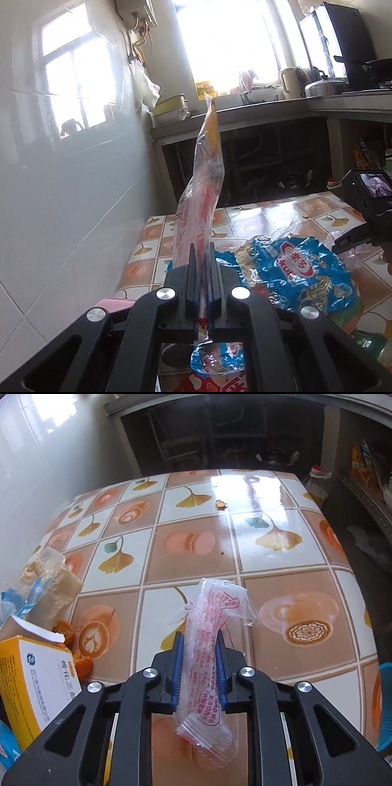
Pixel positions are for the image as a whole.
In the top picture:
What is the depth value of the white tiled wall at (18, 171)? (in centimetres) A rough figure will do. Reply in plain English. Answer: Along the camera's viewing axis, the white tiled wall at (18, 171) is 24 cm out.
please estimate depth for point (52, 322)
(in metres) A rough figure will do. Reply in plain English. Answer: The range from the camera to point (52, 322) is 0.23 m.
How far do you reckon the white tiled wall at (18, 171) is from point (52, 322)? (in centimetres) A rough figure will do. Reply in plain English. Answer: The direct distance between the white tiled wall at (18, 171) and point (52, 322) works out to 22 cm.
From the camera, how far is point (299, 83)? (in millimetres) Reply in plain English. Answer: Seen from the camera, point (299, 83) lies at a depth of 1370 mm.
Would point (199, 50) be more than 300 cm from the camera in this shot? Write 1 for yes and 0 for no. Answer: 0
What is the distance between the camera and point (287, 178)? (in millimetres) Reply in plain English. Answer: The range from the camera to point (287, 178) is 1342 mm.
